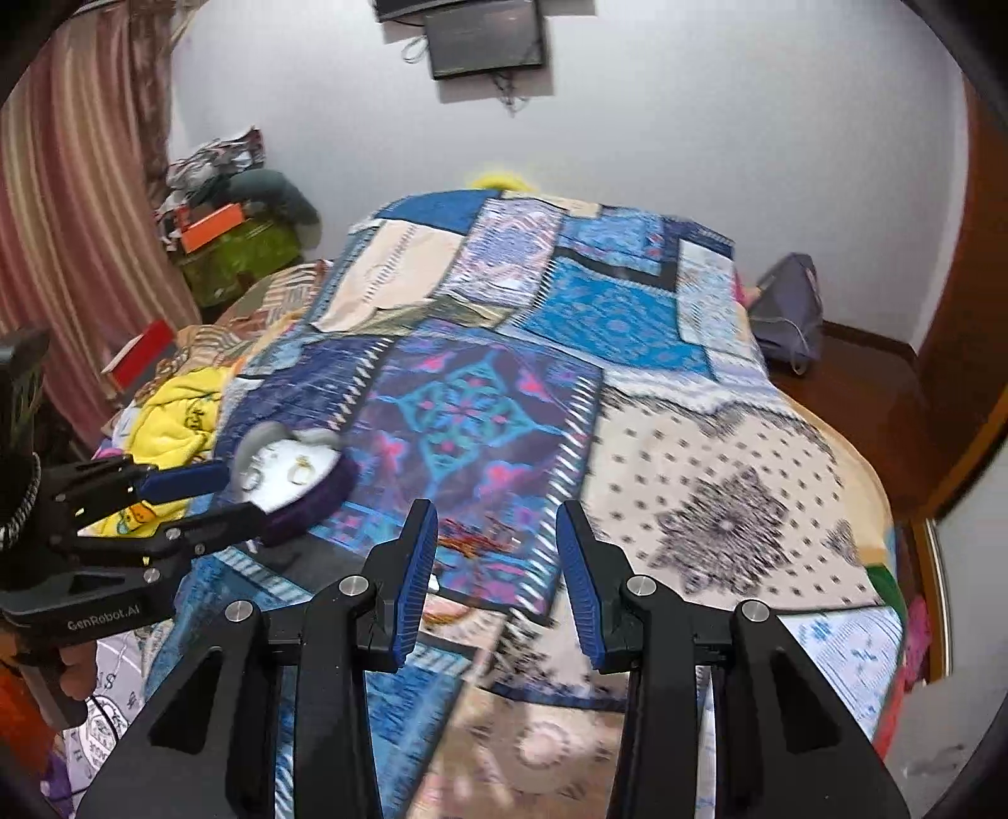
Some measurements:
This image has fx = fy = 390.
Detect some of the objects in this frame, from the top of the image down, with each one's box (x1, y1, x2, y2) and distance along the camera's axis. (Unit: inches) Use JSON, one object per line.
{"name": "patchwork bedspread", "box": [144, 190, 902, 819], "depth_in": 13.8}
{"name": "orange box", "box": [181, 203, 244, 253], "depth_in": 44.9}
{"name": "gray bag", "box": [749, 253, 823, 375], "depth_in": 40.2}
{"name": "yellow cloth", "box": [98, 367, 229, 537], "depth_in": 18.2}

